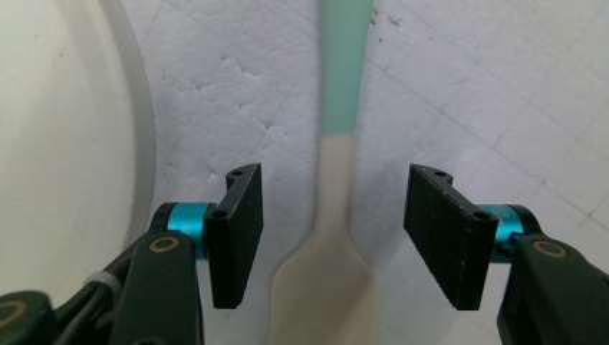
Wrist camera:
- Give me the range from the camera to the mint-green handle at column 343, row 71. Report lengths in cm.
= 10
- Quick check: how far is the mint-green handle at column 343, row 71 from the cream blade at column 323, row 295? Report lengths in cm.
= 8
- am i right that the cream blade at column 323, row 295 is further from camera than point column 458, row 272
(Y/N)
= Y.
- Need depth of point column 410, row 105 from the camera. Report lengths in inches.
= 4
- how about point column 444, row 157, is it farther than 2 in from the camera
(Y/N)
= Y.
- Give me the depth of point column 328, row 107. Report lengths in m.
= 0.10
